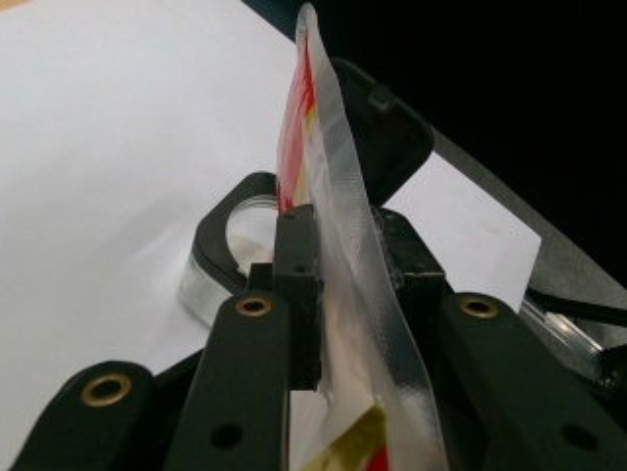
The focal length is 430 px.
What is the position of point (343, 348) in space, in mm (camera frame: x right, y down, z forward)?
(6, 22, 82)

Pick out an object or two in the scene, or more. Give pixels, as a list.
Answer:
- packet (341, 224)

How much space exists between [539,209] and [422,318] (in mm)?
1421

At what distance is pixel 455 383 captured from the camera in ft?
0.24

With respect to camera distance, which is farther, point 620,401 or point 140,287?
point 140,287

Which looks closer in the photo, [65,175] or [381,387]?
[381,387]

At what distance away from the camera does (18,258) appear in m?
0.25

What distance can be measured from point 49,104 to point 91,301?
0.16 metres

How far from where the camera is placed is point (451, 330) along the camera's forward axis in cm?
7.1

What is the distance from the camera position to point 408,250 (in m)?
0.09

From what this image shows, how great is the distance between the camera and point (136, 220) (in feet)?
0.96

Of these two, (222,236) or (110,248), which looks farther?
(110,248)

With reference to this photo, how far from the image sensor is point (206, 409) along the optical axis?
0.05 meters

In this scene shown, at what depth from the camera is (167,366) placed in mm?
258

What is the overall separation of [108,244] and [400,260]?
24.6 cm

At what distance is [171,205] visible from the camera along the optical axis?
0.31 metres

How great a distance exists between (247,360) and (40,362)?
0.23m

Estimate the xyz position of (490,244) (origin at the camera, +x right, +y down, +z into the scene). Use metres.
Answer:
(0.174, 0.009, 0.424)
